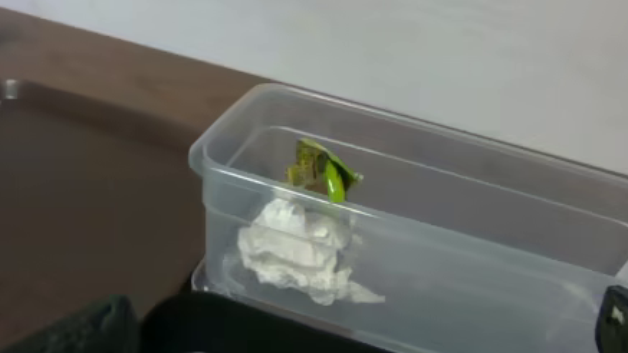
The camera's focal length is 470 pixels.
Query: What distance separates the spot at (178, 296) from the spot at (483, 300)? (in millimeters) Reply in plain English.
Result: Measured point to point, the spot at (178, 296) and the spot at (483, 300) are 166 mm apart.
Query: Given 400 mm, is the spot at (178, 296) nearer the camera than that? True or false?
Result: true
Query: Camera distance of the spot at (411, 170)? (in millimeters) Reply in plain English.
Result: The depth at the spot at (411, 170) is 355 mm.
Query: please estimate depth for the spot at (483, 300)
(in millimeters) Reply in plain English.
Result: Looking through the camera, the spot at (483, 300) is about 256 mm away.
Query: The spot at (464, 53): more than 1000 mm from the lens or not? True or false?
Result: false
